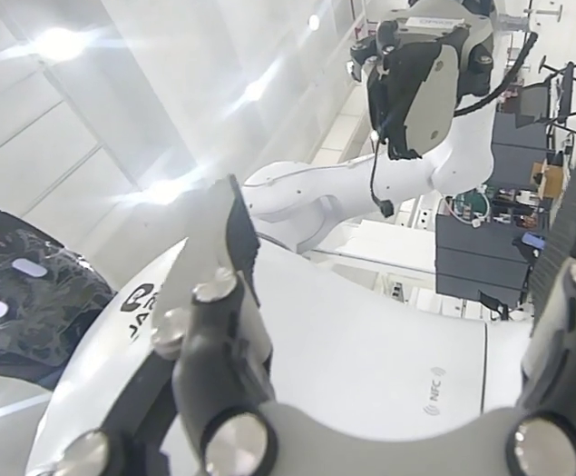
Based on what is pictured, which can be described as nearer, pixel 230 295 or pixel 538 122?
pixel 230 295

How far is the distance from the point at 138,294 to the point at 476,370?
340mm

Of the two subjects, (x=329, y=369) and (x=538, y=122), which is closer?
(x=329, y=369)

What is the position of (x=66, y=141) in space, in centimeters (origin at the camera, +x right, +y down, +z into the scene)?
(-213.4, -104.4, 468.7)

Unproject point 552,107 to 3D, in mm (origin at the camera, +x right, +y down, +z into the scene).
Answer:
(2583, -1254, 3324)

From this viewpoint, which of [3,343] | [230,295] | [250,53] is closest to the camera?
[230,295]

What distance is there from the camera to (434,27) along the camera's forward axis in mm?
213

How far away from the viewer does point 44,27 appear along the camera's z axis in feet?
13.913

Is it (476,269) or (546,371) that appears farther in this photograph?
(476,269)

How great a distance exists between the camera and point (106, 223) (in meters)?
5.194

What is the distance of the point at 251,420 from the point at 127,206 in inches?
218.42

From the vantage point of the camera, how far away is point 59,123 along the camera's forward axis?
4595 millimetres

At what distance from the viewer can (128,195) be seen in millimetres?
5303

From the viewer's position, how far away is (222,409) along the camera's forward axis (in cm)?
7.8

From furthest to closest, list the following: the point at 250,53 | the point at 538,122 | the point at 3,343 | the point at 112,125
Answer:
the point at 250,53 > the point at 112,125 > the point at 538,122 > the point at 3,343

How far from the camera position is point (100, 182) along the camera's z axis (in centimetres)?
502.5

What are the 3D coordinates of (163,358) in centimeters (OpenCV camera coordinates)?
(-2.2, 2.2, 9.2)

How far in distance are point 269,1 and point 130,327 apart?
6465mm

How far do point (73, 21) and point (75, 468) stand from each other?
17.107 ft

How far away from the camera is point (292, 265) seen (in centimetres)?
47.8

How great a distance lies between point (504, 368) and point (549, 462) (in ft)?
1.143

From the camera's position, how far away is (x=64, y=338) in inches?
23.34

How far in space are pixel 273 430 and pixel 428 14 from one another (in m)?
0.256
